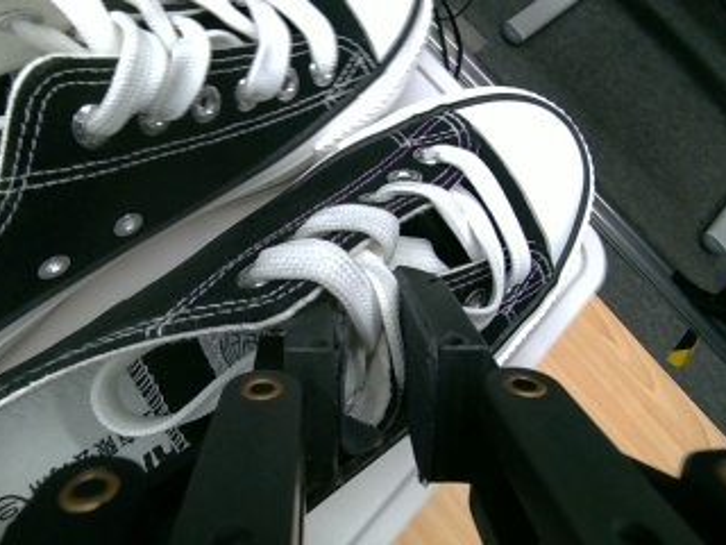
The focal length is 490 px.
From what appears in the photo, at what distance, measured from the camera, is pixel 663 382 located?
1.417 feet

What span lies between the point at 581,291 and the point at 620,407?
0.247 metres

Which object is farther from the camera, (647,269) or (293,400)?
(647,269)

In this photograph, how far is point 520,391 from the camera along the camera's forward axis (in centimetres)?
7.2

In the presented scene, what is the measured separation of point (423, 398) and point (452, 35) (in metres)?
1.417

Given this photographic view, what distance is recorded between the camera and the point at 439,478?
3.24 inches

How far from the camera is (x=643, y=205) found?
1372 mm

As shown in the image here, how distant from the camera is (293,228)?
12.0 cm

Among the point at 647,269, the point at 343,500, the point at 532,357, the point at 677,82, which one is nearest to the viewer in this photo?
the point at 343,500

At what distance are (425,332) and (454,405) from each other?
0.013 meters

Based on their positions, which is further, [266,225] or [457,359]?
[266,225]

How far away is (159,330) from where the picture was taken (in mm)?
90

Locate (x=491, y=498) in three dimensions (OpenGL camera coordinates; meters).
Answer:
(0.019, -0.033, -0.074)

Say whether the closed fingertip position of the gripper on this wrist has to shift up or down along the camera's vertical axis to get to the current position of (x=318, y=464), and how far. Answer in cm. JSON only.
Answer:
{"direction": "down", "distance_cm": 2.4}

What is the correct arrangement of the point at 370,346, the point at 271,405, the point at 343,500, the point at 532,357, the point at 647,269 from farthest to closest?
the point at 647,269, the point at 532,357, the point at 343,500, the point at 370,346, the point at 271,405

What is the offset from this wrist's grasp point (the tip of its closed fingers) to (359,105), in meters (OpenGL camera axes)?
(-0.001, 0.064, -0.057)

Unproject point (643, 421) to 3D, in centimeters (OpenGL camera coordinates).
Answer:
(22.5, -12.0, -41.7)

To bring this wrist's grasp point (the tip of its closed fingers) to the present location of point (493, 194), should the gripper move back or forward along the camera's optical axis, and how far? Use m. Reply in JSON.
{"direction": "forward", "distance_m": 0.051}

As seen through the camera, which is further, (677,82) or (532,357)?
(677,82)

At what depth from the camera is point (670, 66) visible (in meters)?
1.532

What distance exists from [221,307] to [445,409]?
4.5 centimetres

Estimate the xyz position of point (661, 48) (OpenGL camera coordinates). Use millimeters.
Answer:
(886, 668, -1542)

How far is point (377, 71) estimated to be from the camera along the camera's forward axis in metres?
0.174

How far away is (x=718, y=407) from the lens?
4.226ft

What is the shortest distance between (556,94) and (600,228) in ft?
1.263

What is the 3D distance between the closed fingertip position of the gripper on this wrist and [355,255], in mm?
11

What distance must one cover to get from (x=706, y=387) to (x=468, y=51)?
3.425 feet
